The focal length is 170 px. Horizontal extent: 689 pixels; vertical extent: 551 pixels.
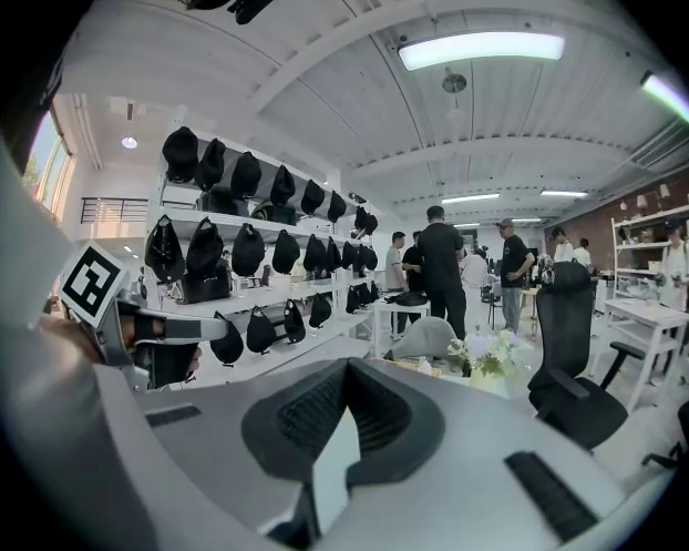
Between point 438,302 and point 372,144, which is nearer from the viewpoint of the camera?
point 438,302

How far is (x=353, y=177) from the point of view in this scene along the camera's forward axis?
2.784 m

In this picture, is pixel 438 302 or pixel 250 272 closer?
pixel 250 272

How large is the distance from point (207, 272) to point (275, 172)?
2.508ft

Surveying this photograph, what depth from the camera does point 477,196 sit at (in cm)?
268.0

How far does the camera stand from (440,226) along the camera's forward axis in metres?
1.531

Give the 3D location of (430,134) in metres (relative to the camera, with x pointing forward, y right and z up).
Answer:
(1.718, 1.148, 1.920)

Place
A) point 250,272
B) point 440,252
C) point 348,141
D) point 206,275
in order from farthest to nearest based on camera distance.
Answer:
1. point 348,141
2. point 440,252
3. point 250,272
4. point 206,275

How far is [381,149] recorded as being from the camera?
7.060ft

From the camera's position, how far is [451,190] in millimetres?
3322

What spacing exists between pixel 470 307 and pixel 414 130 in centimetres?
250.4

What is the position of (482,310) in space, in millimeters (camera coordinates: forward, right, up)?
(3119, 3152, -809)

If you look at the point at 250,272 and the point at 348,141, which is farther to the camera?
the point at 348,141

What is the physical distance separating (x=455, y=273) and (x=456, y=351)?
1.292 m

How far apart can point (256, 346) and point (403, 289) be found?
2087 millimetres

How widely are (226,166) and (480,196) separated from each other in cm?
405.8

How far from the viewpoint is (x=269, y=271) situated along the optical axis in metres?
4.921

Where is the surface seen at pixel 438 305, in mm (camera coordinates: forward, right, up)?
(1564, 960, -307)

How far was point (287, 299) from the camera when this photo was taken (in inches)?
39.04

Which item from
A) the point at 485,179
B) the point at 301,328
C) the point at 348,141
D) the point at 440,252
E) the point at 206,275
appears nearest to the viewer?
the point at 206,275

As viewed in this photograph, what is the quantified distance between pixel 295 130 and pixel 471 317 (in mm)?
3384

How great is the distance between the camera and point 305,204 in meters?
1.121

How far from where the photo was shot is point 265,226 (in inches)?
34.49
